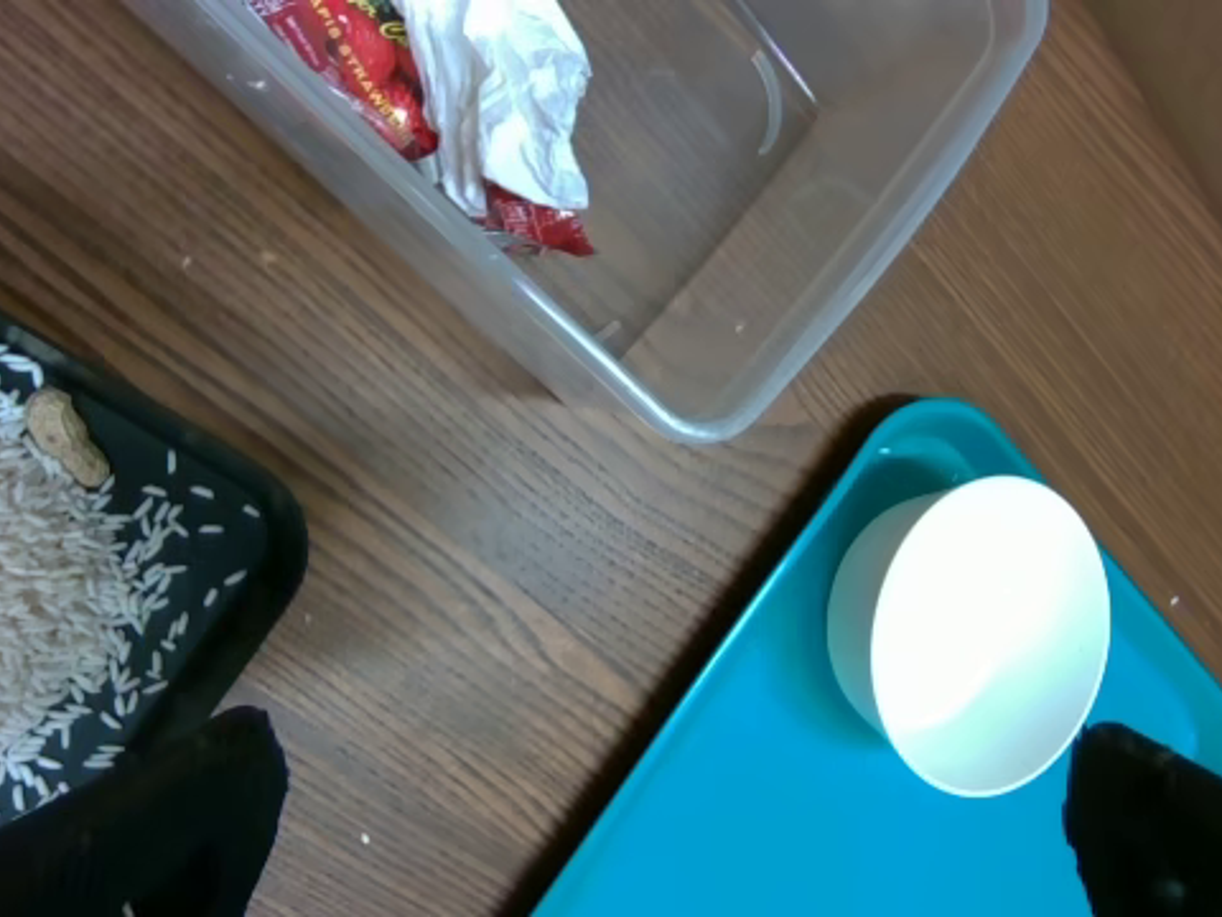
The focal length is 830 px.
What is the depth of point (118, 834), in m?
0.068
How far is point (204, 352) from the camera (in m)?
0.238
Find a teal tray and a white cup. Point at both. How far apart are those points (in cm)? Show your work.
Teal tray: pixel (767, 818), depth ≈ 32.4 cm
White cup: pixel (971, 594), depth ≈ 34.4 cm
Gap in the image plane ≈ 12.1 cm
Depth gap = 34.4 - 32.4 = 2.0 cm
Total distance = √(gap in the image plane² + depth gap²) = √(12.1² + 2.0²) = 12.3 cm
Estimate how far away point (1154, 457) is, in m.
0.419
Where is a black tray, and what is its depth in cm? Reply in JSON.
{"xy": [141, 434], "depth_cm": 22.8}
